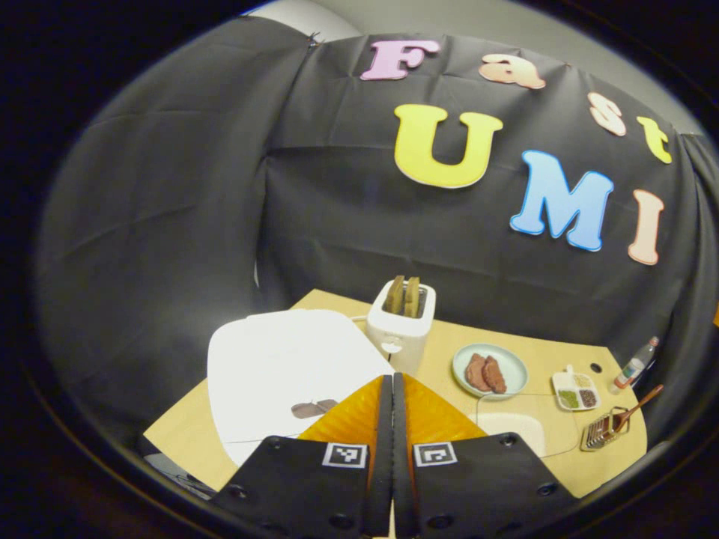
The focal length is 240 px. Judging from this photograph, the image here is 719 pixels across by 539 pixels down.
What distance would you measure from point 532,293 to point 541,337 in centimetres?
22.9

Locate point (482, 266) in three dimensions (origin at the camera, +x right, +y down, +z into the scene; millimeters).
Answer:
(401, -12, 709)

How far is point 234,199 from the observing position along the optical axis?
78.5 cm

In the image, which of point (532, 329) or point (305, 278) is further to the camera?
point (305, 278)

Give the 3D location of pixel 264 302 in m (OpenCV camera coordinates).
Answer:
(-0.475, 0.181, 1.107)

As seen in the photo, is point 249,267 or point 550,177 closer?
point 550,177

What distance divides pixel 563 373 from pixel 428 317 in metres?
0.494

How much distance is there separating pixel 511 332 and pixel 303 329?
2.478 ft

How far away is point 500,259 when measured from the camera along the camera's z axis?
67.7cm

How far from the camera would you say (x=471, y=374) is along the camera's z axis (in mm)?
491

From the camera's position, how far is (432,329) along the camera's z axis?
73.1cm

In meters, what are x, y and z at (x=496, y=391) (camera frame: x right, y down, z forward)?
(0.311, 0.328, 0.422)

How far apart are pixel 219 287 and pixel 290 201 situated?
474 mm

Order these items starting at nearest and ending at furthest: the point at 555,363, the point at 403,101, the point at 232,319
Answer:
the point at 555,363 < the point at 403,101 < the point at 232,319

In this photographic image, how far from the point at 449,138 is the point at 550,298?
708 mm

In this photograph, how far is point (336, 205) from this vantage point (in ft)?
2.712

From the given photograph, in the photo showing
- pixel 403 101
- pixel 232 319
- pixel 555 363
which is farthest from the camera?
pixel 232 319

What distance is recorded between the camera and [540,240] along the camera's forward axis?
0.599 meters

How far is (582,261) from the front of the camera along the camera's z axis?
0.542 metres

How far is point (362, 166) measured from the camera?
29.59 inches

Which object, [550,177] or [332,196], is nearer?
[550,177]

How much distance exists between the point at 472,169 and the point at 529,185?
0.635 ft

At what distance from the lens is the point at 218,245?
30.71 inches
